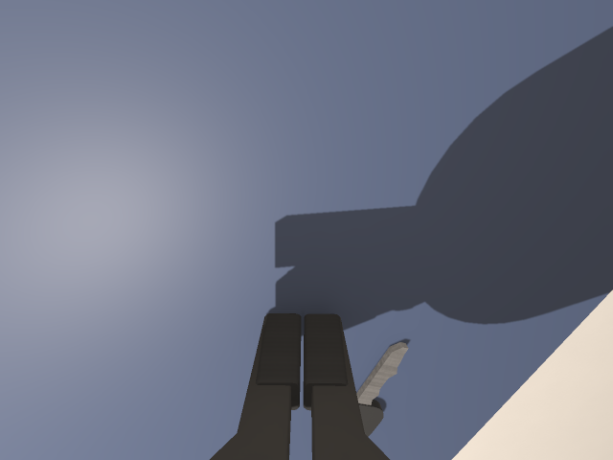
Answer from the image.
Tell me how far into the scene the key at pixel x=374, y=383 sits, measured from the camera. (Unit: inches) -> 4.2 in.
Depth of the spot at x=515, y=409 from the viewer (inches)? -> 5.2 in.
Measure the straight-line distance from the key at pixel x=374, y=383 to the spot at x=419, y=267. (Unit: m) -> 0.048 m.
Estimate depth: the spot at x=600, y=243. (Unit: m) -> 0.093 m.
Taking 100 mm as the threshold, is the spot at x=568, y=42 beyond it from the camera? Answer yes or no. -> No.
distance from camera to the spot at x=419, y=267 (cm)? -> 8.8 cm.
